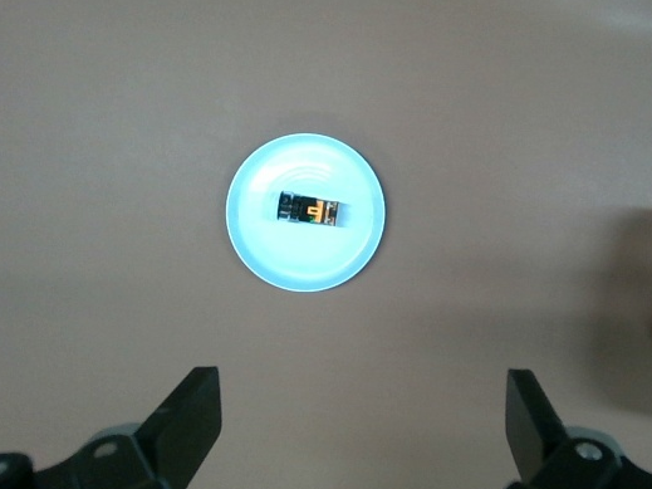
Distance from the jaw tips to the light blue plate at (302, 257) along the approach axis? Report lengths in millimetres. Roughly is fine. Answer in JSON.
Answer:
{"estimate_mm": 418}
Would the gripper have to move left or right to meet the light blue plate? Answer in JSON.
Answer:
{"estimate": "left"}
